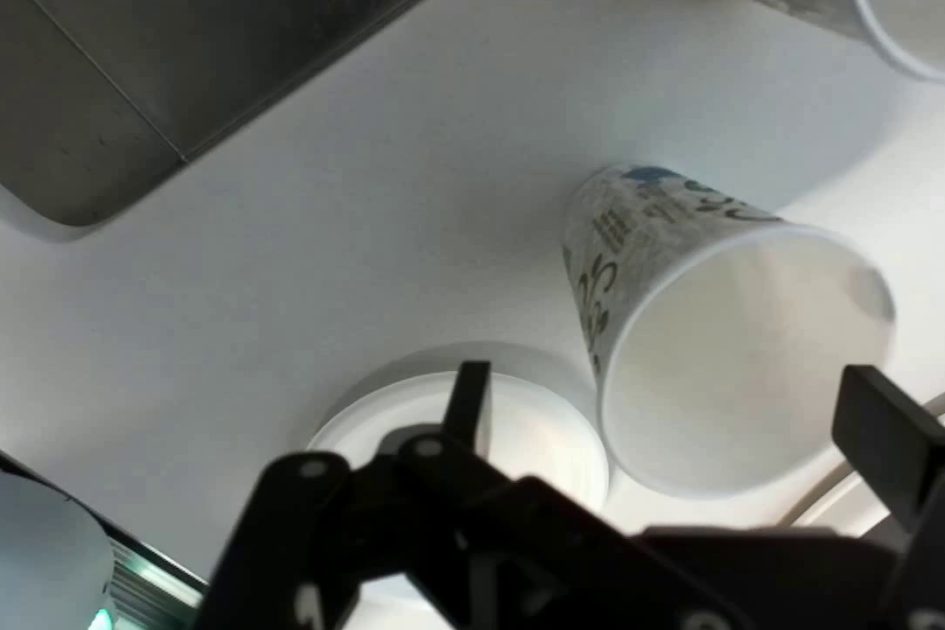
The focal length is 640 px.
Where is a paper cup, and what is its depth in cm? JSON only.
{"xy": [731, 395], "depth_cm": 21.3}
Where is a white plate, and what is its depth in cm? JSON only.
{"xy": [548, 447], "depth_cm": 32.1}
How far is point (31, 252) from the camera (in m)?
0.231
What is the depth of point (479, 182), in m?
0.254
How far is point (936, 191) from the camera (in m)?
0.299
